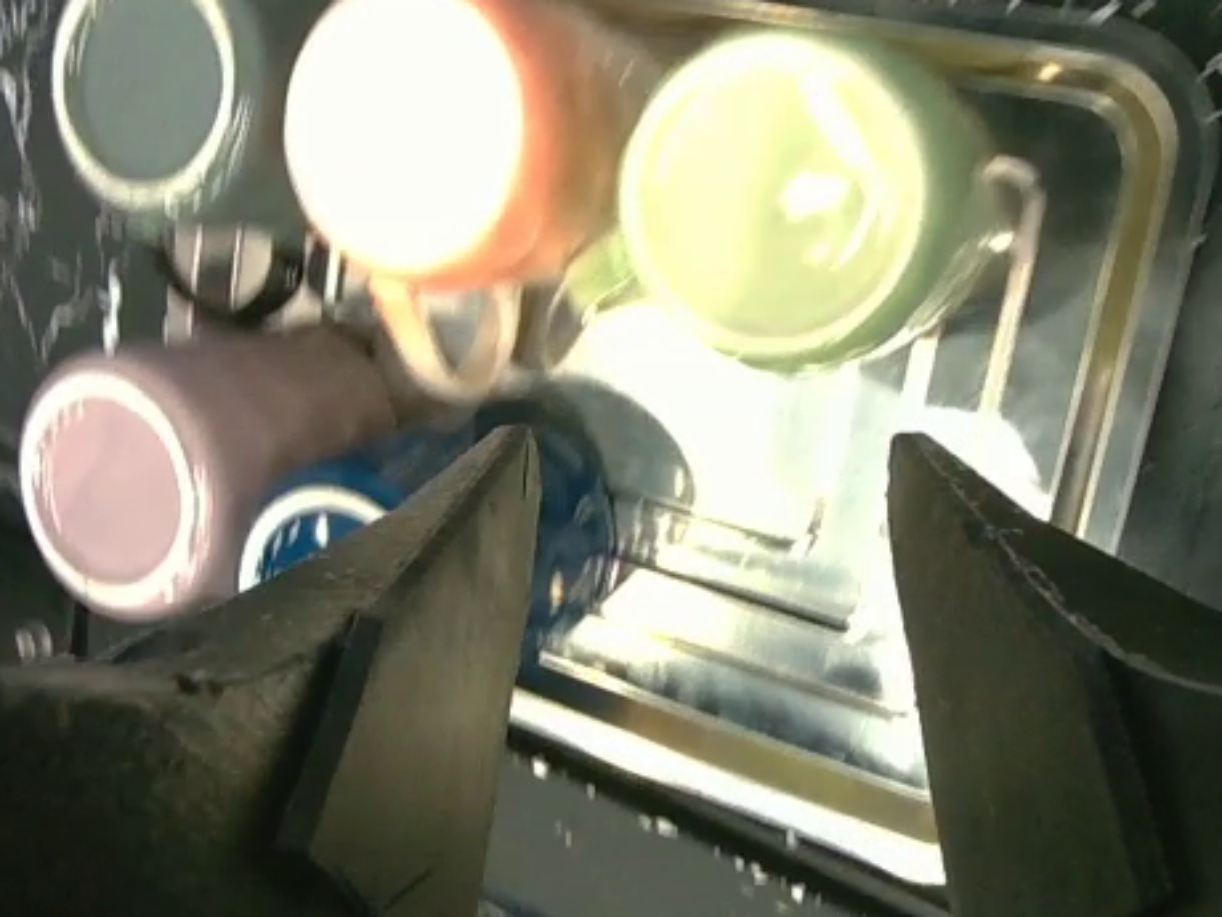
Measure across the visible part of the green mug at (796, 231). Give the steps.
True size ≈ 7.6 cm
Endpoints: (755, 366), (857, 38)
Apparent size = sqrt((857 - 755)^2 + (366 - 38)^2) = 343 px
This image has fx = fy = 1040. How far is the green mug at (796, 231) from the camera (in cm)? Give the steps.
Distance from the camera = focal length * true size / apparent size = 1040 * 7.6 / 343 = 23.0 cm
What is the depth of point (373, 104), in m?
0.264
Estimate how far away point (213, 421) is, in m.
0.308
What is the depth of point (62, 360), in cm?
43.6
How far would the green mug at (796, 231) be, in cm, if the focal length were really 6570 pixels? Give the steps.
Distance from the camera = focal length * true size / apparent size = 6570 * 7.6 / 343 = 145.6 cm
